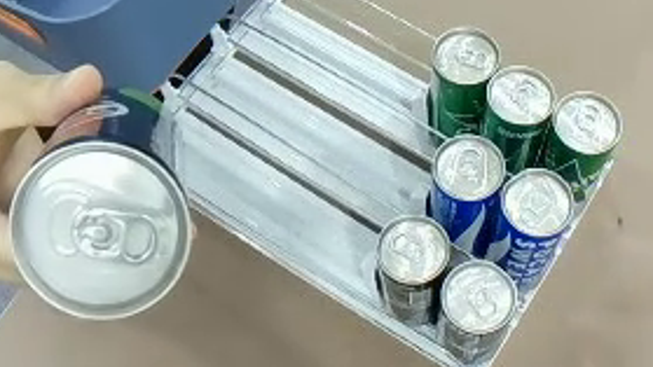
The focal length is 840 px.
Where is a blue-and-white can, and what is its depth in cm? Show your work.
Position in the image: (534, 220)
Opposite edges: (498, 212), (559, 242)
Apparent span = sqrt((559 - 498)^2 + (242 - 212)^2) = 68 px
Physical span: about 4.7 cm
Distance from the camera = focal length * physical span / apparent span = 840 * 4.7 / 68 = 58.1 cm
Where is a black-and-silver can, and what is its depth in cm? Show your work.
Position in the image: (415, 253)
Opposite edges: (377, 269), (445, 269)
Apparent span = 445 - 377 = 68 px
Physical span: about 4.7 cm
Distance from the camera = focal length * physical span / apparent span = 840 * 4.7 / 68 = 58.1 cm
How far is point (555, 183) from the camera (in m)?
0.59
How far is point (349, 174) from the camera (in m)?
0.74
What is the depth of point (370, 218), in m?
0.72
